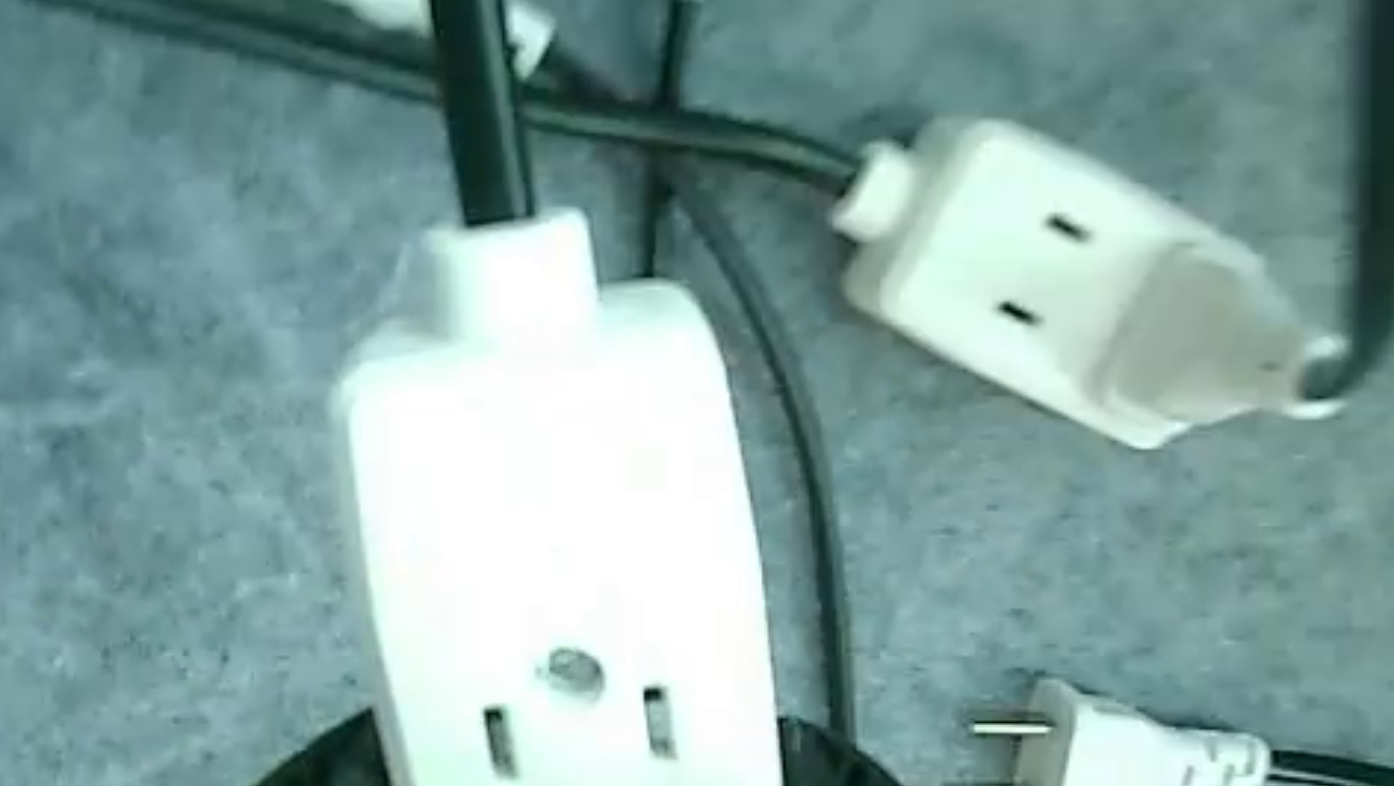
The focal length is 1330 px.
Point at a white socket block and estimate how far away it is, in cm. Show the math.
Location: (556, 607)
Endpoints: (365, 610), (758, 546)
Span in pixels = √((758 − 365)² + (610 − 546)²) = 398 px
True span ≈ 3.1 cm
Depth = focal length × true span / span in pixels = 1330 × 3.1 / 398 = 10.4 cm
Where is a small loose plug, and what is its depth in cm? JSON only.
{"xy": [1097, 757], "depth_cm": 20.9}
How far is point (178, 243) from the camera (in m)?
0.178
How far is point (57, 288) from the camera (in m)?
0.178
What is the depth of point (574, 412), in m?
0.098
